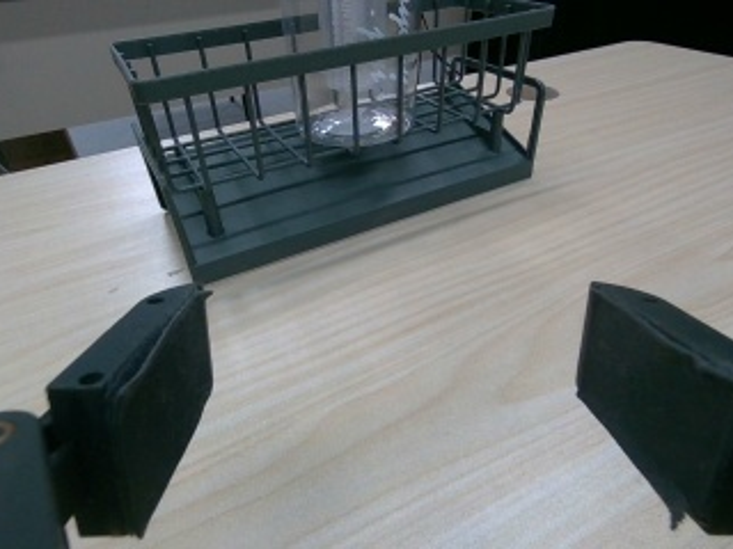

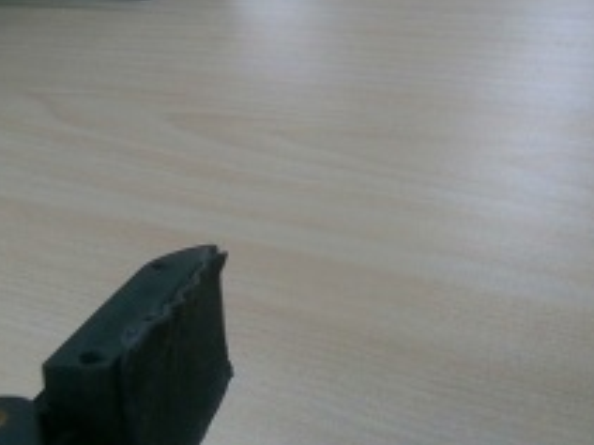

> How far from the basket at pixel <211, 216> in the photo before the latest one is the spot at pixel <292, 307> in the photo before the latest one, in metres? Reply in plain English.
Straight-line distance, the spot at pixel <292, 307> in the photo before the latest one to the basket at pixel <211, 216> in the photo before the latest one: 0.07 meters.
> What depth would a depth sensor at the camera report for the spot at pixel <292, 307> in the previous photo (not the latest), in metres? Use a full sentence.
The camera is separated from the spot at pixel <292, 307> in the previous photo (not the latest) by 0.25 meters.
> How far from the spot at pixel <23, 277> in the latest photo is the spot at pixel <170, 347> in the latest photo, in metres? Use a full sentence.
As the crow flies, the spot at pixel <170, 347> in the latest photo to the spot at pixel <23, 277> in the latest photo is 0.15 meters.
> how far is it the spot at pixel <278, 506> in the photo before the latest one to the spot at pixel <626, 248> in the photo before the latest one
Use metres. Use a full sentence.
The distance from the spot at pixel <278, 506> in the photo before the latest one to the spot at pixel <626, 248> in the photo before the latest one is 0.22 meters.
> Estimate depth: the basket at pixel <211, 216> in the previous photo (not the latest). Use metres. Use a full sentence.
The distance from the camera to the basket at pixel <211, 216> in the previous photo (not the latest) is 0.26 meters.
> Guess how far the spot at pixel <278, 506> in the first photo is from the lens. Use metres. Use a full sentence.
In camera coordinates, the spot at pixel <278, 506> in the first photo has a depth of 0.16 meters.
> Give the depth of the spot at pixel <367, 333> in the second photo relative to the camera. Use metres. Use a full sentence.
In camera coordinates, the spot at pixel <367, 333> in the second photo has a depth of 0.16 meters.
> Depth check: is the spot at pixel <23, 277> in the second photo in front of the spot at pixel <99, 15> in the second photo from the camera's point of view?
Yes.
